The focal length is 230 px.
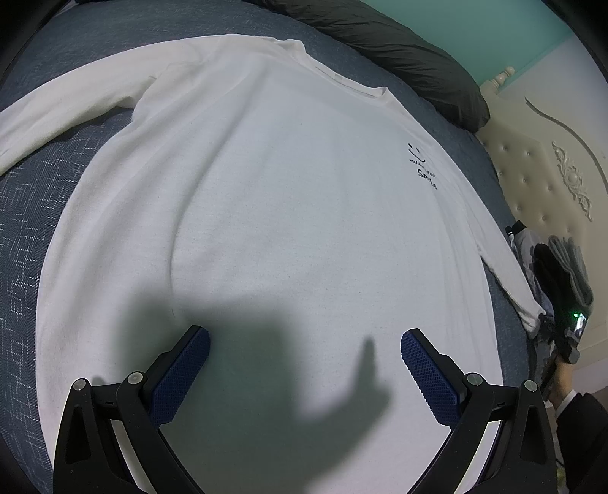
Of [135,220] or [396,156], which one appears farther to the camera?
[396,156]

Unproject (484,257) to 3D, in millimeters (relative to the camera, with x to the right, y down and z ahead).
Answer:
(296, -1, 306)

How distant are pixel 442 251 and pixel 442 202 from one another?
0.091m

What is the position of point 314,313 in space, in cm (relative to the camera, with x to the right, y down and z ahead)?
(0.5, 3.0, 12.5)

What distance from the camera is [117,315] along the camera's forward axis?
76 millimetres

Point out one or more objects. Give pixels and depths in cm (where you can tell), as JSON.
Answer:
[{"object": "white long-sleeved shirt", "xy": [273, 212], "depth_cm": 13.6}, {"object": "blue bedspread", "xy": [34, 235]}, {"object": "dark pillow", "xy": [399, 57]}]

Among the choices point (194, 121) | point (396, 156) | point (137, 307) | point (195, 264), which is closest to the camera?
point (137, 307)

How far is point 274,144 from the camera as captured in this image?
0.158 m

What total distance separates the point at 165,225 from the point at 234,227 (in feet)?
0.121

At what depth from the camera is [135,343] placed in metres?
0.076

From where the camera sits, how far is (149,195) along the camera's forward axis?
0.101 meters

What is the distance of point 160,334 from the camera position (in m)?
0.084

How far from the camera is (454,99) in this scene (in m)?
0.620

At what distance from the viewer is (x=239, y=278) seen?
112 mm

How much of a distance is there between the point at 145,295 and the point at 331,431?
116mm

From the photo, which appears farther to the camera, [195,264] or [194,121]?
[194,121]

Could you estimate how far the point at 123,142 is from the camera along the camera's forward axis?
0.096m

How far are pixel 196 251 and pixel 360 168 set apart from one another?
0.160 m
